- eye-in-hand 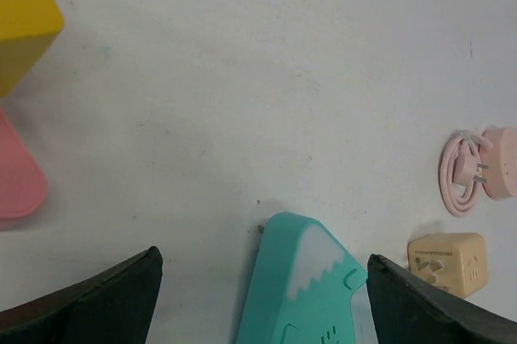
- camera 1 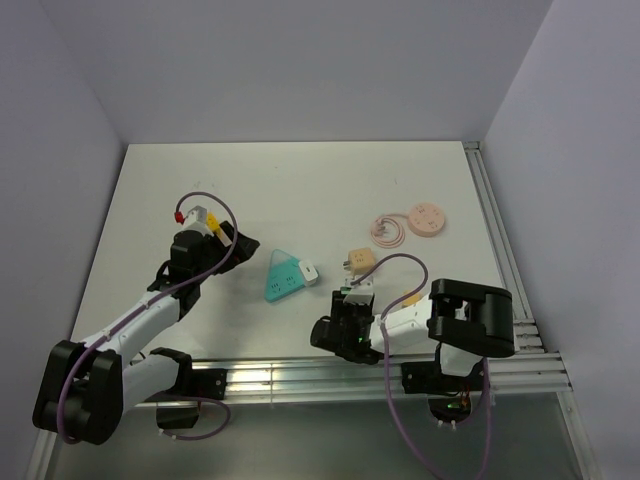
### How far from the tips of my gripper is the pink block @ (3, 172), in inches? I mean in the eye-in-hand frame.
Roughly 4.3 inches.

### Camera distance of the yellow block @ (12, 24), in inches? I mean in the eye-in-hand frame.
Approximately 4.0 inches.

